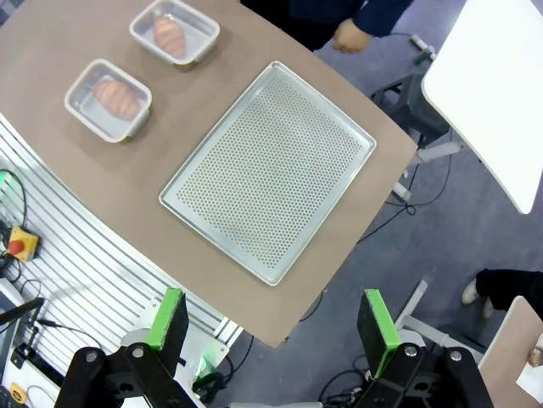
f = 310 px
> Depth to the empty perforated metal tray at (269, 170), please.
approximately 25.5 inches
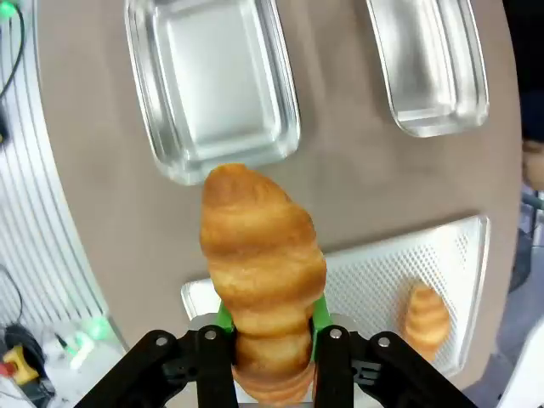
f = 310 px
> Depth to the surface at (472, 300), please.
approximately 15.5 inches
